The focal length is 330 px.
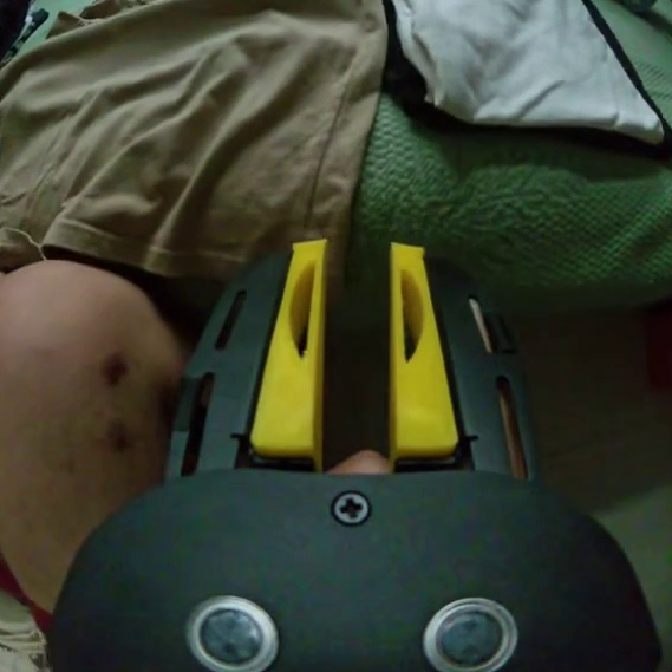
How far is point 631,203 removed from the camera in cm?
21.1

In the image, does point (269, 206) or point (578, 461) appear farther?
point (578, 461)

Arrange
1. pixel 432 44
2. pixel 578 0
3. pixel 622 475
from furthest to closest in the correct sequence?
pixel 622 475, pixel 578 0, pixel 432 44

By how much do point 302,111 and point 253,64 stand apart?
3.19 inches

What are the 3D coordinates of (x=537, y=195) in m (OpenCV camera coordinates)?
(0.158, -0.103, 0.211)

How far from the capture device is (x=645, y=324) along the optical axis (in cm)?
70.4

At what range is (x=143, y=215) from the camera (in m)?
0.222

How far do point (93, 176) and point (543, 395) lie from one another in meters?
0.910

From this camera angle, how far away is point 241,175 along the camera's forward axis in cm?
21.8

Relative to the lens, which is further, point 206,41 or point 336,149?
point 206,41

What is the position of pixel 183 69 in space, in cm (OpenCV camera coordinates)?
(-16.1, -25.1, 23.8)

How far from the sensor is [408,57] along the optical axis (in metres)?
0.190

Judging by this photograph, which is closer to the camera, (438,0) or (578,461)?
(438,0)

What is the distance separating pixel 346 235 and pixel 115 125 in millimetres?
265

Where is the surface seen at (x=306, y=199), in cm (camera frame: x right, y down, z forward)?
(-2.2, -9.4, 21.7)

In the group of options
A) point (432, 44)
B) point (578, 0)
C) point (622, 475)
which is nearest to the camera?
point (432, 44)

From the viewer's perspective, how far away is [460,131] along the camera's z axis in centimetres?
20.7

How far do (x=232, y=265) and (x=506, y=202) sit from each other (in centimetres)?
21.3

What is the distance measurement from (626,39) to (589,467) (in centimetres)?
92.2

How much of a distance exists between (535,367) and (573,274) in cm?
56.7

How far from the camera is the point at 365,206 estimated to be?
0.728ft

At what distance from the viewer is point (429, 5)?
0.181 m

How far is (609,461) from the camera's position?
2.209 ft
